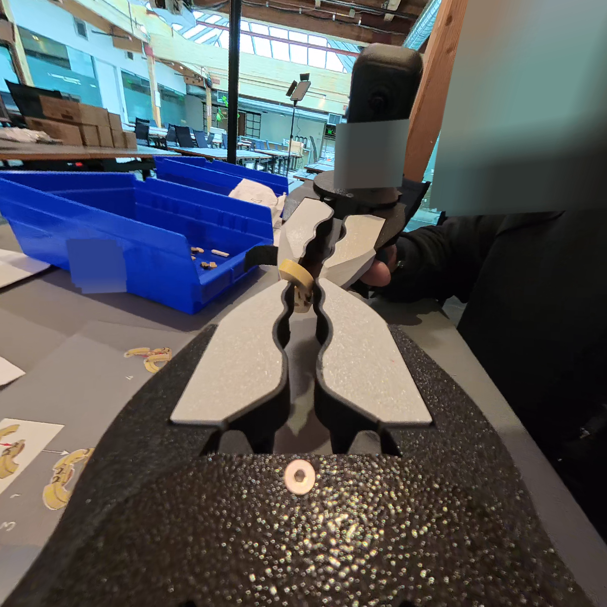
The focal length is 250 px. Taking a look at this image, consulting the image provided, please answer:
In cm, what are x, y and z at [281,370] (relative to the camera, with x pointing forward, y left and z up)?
(7.6, 0.7, -2.0)

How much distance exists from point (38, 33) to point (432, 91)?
7.159 metres

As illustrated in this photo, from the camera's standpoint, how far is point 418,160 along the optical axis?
147.1 centimetres

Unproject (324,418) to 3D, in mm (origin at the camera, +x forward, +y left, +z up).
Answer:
(73, -6, -33)

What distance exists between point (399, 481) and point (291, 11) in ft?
22.066

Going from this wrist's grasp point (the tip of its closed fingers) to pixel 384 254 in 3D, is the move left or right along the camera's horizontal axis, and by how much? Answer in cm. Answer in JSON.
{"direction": "right", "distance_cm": 6.8}

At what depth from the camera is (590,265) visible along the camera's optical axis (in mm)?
214

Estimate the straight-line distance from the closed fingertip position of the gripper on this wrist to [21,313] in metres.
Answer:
0.313

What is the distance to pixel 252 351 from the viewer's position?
0.082 metres

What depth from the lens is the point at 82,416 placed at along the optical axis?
7.22 inches

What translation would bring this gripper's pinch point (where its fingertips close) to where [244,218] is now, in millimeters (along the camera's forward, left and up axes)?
(291, 99, 134)

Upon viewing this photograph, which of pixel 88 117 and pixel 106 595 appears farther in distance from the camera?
pixel 88 117

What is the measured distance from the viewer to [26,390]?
192 millimetres

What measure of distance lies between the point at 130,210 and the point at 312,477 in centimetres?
57.7

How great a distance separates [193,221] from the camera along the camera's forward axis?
462 millimetres

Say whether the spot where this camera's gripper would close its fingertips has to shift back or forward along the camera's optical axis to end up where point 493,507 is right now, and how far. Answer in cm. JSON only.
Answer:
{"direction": "back", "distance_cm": 9.4}

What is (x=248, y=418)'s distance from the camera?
0.214 ft

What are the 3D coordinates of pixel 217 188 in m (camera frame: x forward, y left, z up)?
(0.606, 0.203, 0.273)

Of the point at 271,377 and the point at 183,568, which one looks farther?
the point at 271,377

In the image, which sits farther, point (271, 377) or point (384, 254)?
point (384, 254)

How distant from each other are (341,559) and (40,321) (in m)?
0.348

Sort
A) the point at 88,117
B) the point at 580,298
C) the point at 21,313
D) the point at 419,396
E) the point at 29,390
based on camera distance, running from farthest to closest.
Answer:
1. the point at 88,117
2. the point at 21,313
3. the point at 580,298
4. the point at 29,390
5. the point at 419,396

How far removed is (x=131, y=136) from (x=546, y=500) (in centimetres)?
331.5

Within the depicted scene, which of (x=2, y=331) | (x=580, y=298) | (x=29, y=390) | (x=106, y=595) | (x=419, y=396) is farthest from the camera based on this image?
(x=2, y=331)

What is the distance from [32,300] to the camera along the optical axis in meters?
0.281

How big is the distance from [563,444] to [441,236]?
0.288m

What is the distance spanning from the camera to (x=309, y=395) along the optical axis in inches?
9.34
